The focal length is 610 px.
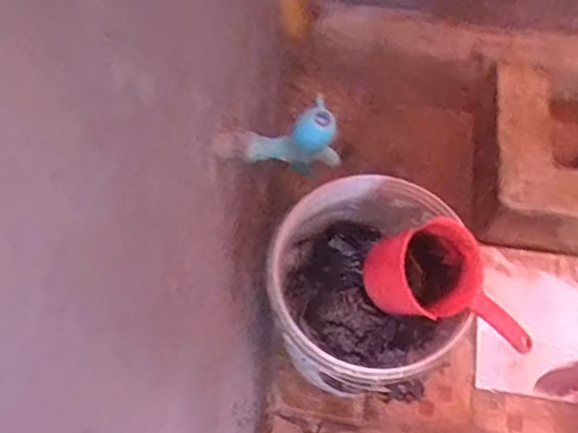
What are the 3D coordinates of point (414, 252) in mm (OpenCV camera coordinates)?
(190, 55, 931)

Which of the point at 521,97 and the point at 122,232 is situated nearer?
the point at 122,232

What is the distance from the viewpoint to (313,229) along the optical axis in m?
1.008

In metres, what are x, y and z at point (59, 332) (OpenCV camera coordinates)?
(-0.109, 0.055, 0.291)

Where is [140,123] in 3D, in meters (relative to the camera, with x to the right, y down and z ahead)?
(-0.097, -0.061, 0.401)

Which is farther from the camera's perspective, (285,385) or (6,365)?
(285,385)

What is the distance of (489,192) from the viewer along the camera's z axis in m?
1.212

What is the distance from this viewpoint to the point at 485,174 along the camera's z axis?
1.179 metres

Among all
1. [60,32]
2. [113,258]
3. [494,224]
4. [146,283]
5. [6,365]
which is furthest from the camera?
[494,224]

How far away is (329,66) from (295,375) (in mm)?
677

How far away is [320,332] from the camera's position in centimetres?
88.8

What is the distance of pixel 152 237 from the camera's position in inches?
17.72

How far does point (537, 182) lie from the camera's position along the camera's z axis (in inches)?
45.26

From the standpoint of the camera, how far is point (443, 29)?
4.082ft

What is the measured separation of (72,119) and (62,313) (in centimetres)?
9.4

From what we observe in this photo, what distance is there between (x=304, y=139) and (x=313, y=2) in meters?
0.741

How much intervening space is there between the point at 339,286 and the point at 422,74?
63.1 cm

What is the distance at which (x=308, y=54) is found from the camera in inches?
53.79

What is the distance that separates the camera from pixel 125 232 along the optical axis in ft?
1.258

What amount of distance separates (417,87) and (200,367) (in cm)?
96.9

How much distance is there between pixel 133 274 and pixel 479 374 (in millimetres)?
981

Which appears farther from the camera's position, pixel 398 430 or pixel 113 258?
pixel 398 430

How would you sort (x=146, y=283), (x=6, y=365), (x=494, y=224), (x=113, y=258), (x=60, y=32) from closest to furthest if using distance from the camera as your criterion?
(x=6, y=365) < (x=60, y=32) < (x=113, y=258) < (x=146, y=283) < (x=494, y=224)
